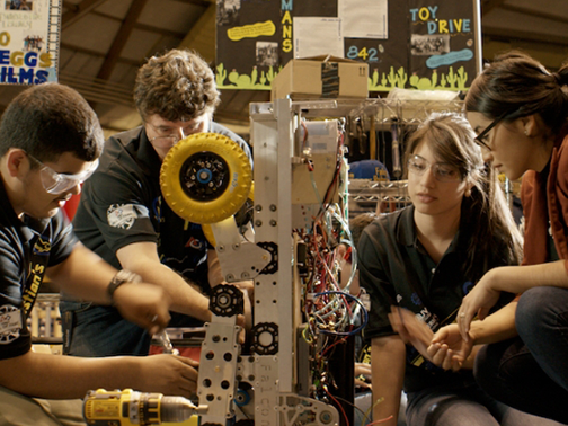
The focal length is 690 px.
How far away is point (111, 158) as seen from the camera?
99.2 inches

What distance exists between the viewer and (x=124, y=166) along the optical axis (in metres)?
2.45

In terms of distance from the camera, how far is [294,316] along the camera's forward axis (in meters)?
1.60

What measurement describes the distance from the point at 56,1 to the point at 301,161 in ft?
11.7

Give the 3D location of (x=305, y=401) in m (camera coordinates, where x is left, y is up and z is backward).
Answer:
(-0.05, -0.42, -1.54)

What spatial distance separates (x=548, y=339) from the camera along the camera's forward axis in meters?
1.58

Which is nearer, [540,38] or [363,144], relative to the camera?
[363,144]

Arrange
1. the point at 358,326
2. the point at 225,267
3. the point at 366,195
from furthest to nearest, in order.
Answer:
the point at 366,195 → the point at 358,326 → the point at 225,267

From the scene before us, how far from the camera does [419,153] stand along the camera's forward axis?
2.29 metres

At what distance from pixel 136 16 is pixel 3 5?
3662 millimetres

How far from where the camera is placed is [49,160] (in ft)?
5.95

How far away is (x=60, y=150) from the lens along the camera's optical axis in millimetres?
1811

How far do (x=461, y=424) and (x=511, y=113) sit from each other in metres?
0.88

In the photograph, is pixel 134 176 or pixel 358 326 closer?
pixel 358 326

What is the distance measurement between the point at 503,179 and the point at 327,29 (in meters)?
1.54

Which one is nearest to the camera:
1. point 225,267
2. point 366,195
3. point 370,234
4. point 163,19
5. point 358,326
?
point 225,267

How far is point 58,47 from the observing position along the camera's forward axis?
14.8ft

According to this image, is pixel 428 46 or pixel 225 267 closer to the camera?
pixel 225 267

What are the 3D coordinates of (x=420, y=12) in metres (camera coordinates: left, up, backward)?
(-0.89, 1.30, -4.51)

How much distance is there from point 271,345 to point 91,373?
0.57 meters

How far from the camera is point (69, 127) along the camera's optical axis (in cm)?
180

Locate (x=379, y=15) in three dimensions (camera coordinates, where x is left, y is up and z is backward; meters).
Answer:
(-0.62, 1.28, -4.50)

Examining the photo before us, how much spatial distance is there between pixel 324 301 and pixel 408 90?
255 centimetres
